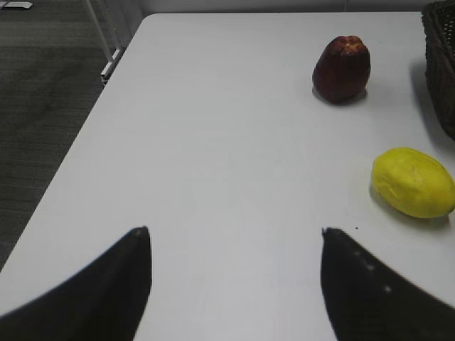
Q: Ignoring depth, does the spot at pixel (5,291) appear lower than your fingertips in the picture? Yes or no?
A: Yes
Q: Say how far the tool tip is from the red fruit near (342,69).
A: 0.447 m
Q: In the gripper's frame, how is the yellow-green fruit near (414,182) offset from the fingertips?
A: Right: 0.202 m, then down: 0.092 m, then forward: 0.254 m
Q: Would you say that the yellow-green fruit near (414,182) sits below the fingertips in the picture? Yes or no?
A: No
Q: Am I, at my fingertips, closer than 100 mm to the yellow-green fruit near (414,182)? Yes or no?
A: No
